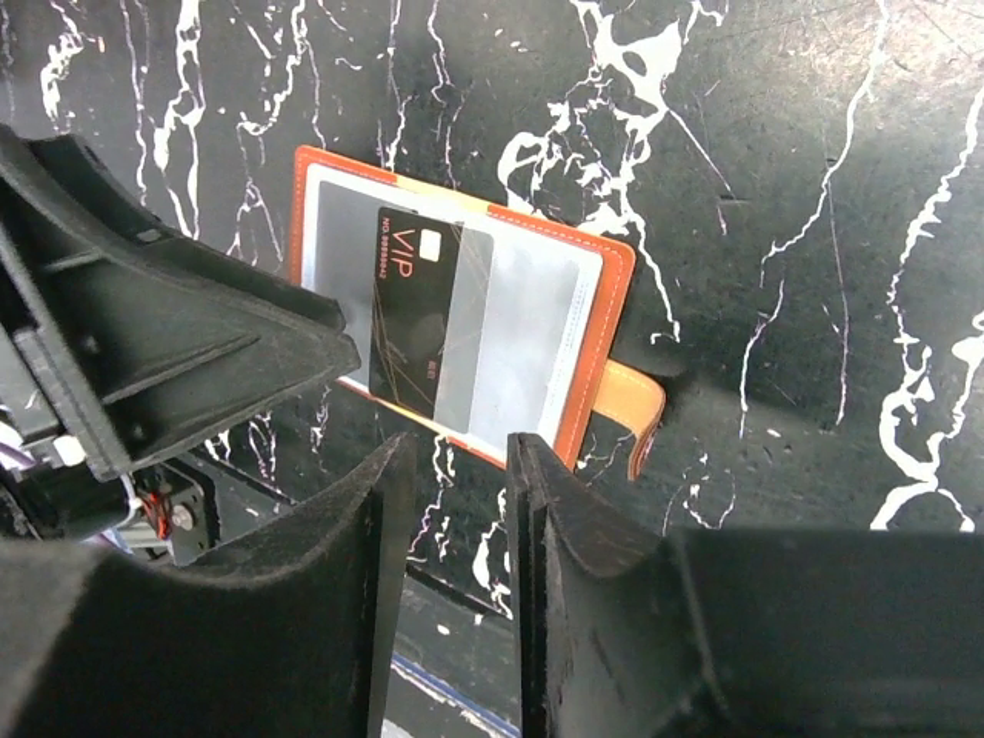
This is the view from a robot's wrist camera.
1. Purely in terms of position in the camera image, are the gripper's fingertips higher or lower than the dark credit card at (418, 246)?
In the camera image, the gripper's fingertips appear lower than the dark credit card at (418, 246).
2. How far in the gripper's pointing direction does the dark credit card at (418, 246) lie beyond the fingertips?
The dark credit card at (418, 246) is 0.110 m ahead.
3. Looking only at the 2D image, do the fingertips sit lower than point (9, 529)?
No.
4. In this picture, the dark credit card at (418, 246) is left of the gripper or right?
Left!
